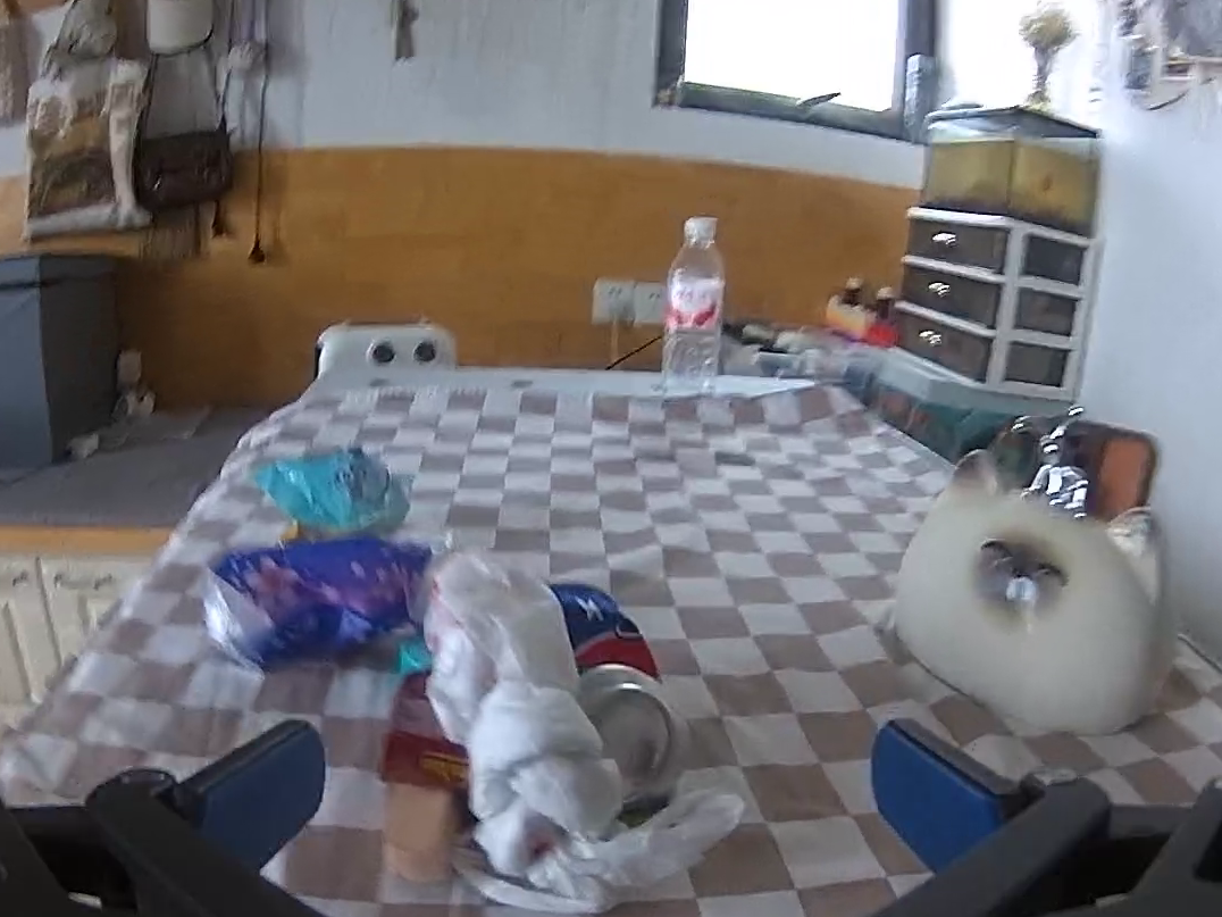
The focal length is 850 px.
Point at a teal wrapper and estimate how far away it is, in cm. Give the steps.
Location: (333, 489)
Endpoints: (262, 490), (407, 490)
Apparent size = 407 − 262 = 145 px
True size ≈ 9.5 cm
Distance from the camera = focal length × true size ÷ apparent size = 850 × 9.5 ÷ 145 = 55.7 cm
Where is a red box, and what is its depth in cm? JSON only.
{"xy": [418, 748], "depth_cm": 29.9}
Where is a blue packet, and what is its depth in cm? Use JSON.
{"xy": [316, 594], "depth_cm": 40.3}
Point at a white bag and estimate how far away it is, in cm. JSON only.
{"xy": [526, 708], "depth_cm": 27.2}
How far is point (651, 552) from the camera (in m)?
0.572
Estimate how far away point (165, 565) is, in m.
0.501
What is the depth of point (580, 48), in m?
1.503
